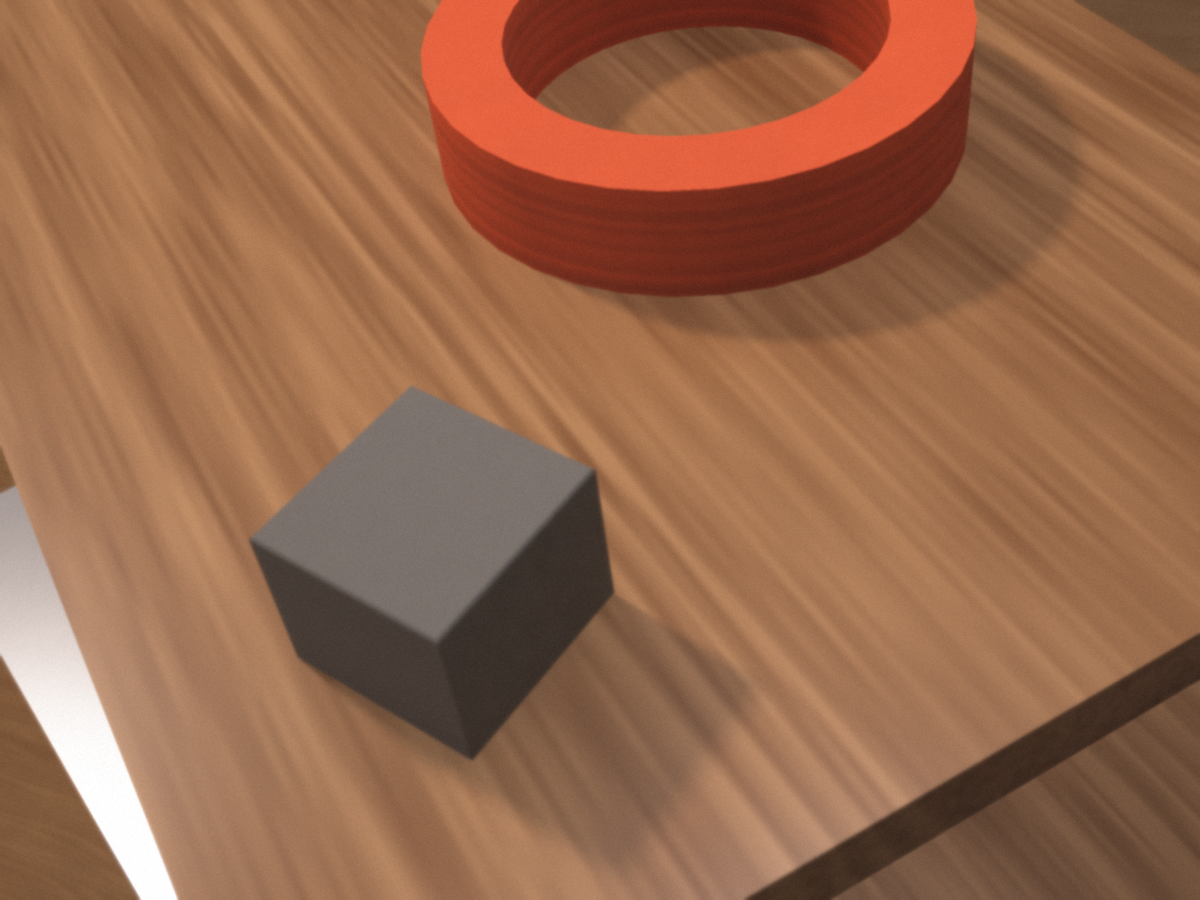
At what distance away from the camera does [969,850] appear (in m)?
0.34

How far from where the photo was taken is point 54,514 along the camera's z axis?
10.08 inches

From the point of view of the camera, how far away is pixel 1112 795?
34.6 cm

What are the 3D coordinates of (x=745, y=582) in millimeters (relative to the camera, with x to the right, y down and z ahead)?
(22, 20, 231)

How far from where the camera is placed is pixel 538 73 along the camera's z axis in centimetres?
32.6

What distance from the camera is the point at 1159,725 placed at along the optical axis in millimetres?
357

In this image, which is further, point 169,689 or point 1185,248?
point 1185,248

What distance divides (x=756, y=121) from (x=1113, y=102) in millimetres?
71

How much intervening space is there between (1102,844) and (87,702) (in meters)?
0.39

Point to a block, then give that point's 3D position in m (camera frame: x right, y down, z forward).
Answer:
(439, 567), at (-0.021, 0.016, 0.202)

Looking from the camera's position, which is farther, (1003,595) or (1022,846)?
(1022,846)

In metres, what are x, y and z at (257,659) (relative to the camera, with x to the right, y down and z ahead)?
(-0.052, 0.032, 0.230)

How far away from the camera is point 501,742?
8.49 inches

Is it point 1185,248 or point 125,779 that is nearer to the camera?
point 1185,248

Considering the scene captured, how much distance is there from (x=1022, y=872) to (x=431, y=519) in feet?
0.63

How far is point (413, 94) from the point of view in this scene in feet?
1.09

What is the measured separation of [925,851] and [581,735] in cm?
15.5

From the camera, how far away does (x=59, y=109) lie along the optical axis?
0.34 meters
